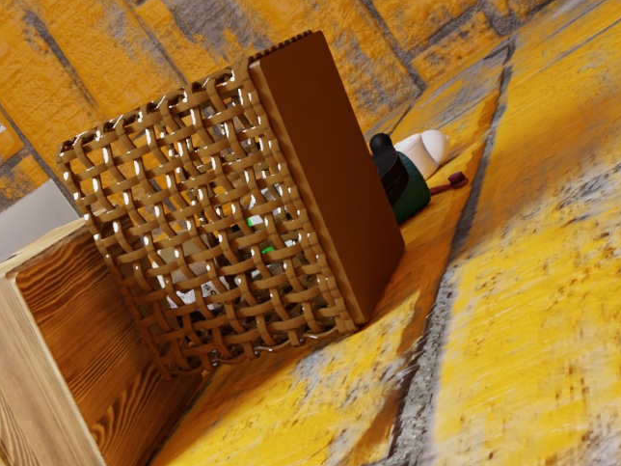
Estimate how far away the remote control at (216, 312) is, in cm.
105.0
